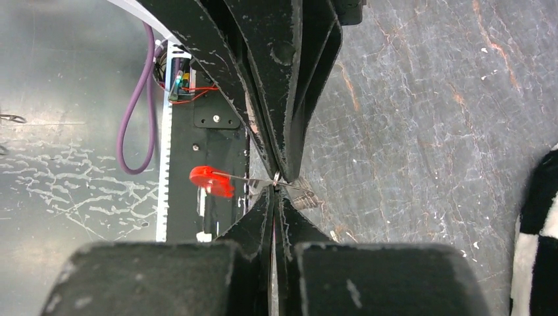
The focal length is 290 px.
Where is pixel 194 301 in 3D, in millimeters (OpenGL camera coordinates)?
(-9, -15, -29)

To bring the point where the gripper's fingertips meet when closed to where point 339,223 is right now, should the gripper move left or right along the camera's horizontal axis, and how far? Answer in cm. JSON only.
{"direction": "right", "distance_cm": 9.5}

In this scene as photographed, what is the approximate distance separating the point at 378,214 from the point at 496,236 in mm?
189

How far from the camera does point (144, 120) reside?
0.423 metres

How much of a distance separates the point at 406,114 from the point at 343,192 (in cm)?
16.0

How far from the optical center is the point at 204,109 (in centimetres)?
42.2

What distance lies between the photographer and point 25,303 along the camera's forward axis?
0.392 m

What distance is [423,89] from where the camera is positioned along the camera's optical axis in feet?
1.481

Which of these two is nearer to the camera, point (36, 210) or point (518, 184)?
point (36, 210)

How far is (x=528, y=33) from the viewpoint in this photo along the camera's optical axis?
0.469 m

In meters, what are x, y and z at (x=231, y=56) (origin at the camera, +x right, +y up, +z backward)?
(-0.016, 0.035, -0.096)

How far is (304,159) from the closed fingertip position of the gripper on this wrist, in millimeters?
286

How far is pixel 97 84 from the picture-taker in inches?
16.72

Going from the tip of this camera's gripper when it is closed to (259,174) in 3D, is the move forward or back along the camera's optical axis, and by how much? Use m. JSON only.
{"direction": "forward", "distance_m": 0.277}

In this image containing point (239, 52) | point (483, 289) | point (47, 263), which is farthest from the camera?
point (483, 289)

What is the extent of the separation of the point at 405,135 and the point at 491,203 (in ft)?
0.564

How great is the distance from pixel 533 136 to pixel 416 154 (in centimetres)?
19.7

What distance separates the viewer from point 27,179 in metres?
0.407

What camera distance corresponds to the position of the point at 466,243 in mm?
431

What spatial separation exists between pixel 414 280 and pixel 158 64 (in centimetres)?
47.4

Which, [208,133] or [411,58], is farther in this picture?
[411,58]

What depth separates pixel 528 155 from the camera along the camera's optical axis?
0.449 metres

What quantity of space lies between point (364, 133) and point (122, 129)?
1.191 ft

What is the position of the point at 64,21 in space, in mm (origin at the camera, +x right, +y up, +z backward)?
(-327, 211, -432)

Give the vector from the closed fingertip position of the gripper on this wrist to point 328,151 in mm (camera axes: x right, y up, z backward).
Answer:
(80, 29, -286)

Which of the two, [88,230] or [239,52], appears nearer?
[239,52]

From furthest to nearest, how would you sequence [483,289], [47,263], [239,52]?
[483,289] > [47,263] > [239,52]
